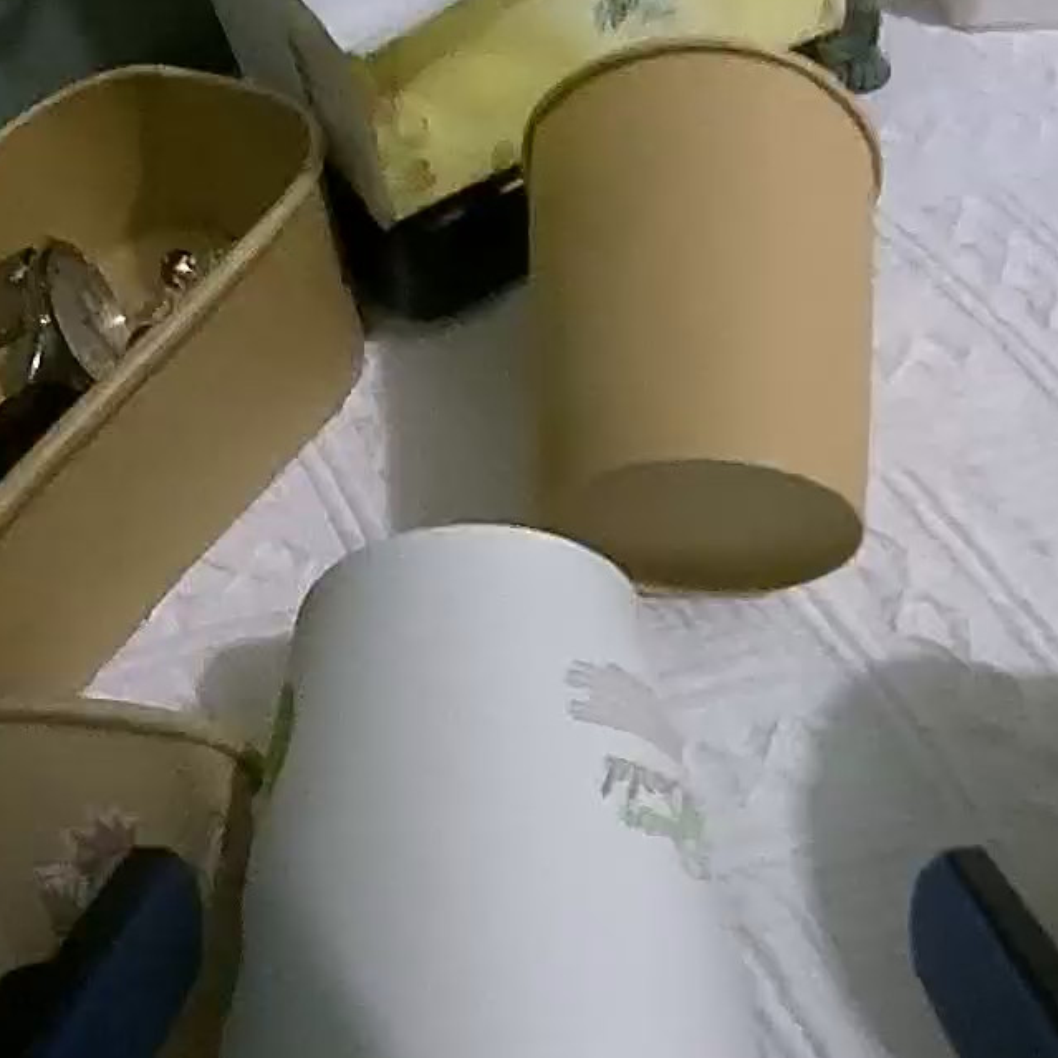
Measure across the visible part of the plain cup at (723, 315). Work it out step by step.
Physical size ≈ 5.5 cm
Opposite edges: (533, 315), (871, 315)
Size in pixels = 871 - 533 = 338 px
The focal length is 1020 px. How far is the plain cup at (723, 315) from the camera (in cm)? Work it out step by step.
Distance = focal length × physical size / size in pixels = 1020 × 5.5 / 338 = 16.6 cm
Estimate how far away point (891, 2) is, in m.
0.270
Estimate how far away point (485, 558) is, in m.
0.131
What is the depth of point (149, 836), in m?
0.119
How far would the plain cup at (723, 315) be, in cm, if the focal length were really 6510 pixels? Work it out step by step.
Distance = focal length × physical size / size in pixels = 6510 × 5.5 / 338 = 105.9 cm
